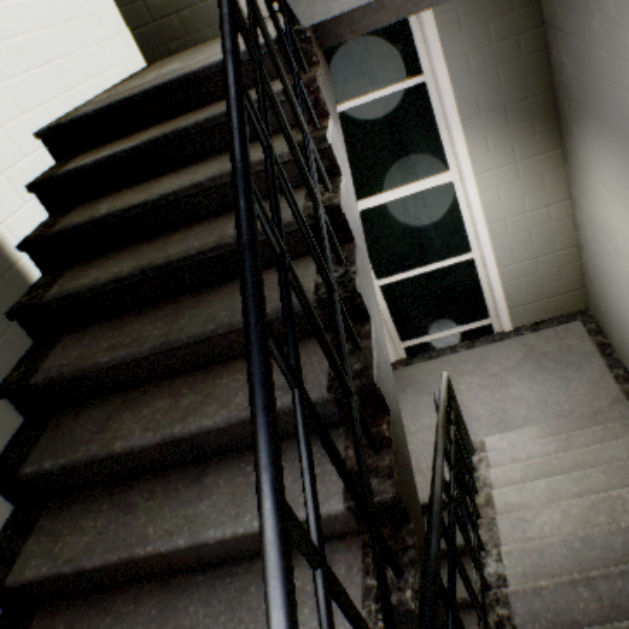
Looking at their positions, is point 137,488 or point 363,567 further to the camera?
point 137,488

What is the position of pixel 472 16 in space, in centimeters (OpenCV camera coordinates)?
(121, -226, 401)

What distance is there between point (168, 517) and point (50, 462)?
518 mm

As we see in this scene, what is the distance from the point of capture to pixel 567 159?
4.48m

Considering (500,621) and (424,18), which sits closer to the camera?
(500,621)

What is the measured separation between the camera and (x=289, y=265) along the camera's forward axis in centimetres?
136

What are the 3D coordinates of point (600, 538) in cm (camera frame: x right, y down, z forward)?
(139, 108, 261)

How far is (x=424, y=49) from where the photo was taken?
4308 mm

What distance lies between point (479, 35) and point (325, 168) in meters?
2.64

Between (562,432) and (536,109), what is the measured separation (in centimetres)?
261

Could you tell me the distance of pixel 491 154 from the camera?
4.59m

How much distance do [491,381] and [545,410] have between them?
0.63 meters

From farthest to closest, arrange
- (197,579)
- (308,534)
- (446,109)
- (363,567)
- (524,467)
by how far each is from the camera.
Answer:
(446,109) → (524,467) → (197,579) → (363,567) → (308,534)

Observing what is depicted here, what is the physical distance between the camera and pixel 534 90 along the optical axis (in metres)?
4.26

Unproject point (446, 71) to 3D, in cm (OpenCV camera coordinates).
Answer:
(106, -193, 422)

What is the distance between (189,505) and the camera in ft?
6.16

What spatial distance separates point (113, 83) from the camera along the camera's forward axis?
12.6 ft

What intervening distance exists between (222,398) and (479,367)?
3.91 metres

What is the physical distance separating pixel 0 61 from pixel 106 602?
2.54m

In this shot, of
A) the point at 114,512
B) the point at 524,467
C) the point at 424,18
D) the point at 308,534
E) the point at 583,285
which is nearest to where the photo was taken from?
the point at 308,534

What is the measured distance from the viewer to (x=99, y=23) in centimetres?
388

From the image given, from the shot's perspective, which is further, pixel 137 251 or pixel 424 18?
pixel 424 18

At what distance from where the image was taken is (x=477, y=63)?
418 centimetres
